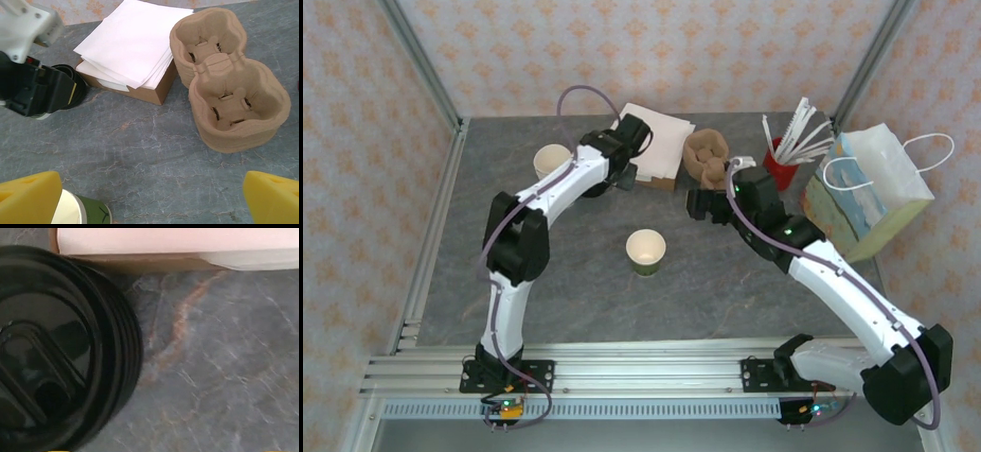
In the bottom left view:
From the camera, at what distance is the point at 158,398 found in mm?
209

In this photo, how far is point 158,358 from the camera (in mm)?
208

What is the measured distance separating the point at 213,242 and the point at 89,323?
0.06 m

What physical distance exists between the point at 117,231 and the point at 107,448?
0.12 m

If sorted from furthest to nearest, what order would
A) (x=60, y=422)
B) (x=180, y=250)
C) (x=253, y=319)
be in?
(x=253, y=319) → (x=60, y=422) → (x=180, y=250)

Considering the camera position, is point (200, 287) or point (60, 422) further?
point (200, 287)

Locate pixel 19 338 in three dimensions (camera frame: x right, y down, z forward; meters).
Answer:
(-0.059, -0.001, 0.184)

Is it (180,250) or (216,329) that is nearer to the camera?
(180,250)

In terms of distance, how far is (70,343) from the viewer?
178 mm

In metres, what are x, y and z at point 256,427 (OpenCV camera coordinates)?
(0.053, 0.043, 0.196)

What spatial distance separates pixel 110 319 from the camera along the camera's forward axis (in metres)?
0.16

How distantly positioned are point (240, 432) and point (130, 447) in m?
0.06

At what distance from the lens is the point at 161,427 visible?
0.21m

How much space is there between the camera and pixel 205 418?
203mm

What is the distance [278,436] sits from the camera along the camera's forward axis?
19.3 cm

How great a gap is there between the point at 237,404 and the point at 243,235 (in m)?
0.09

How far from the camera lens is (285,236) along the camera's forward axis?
0.461 feet

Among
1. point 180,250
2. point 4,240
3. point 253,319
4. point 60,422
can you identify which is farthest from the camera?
point 4,240

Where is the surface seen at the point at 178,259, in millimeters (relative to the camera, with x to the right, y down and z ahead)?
(12, -33, 160)

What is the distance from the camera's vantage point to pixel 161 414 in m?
0.21

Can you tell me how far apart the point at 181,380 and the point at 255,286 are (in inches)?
2.39

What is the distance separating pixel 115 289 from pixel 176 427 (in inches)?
3.05
